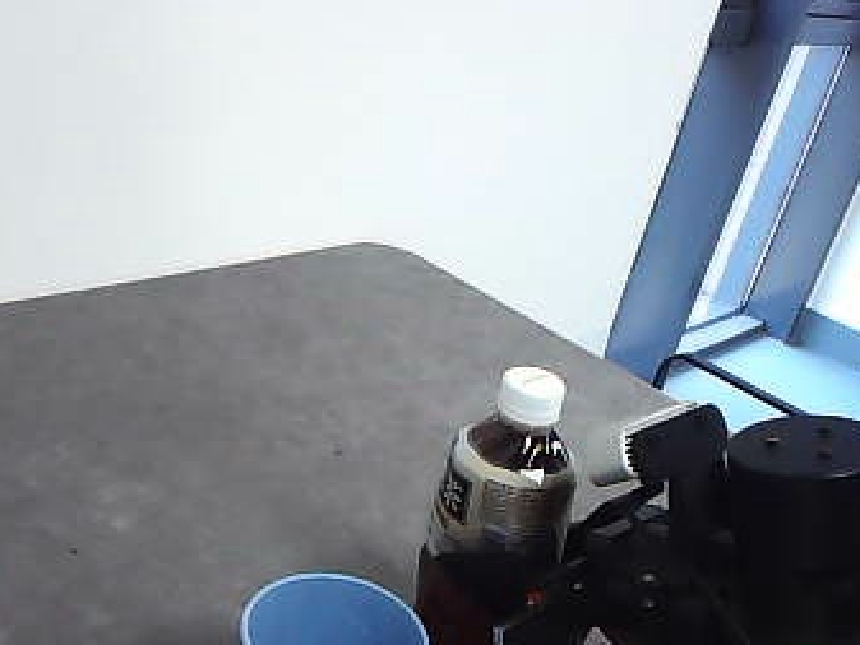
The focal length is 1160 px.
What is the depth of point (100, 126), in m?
0.919
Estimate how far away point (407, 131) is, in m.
1.217
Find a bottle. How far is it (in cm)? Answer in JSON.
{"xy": [501, 516], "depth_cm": 55.7}
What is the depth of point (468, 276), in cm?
145.1
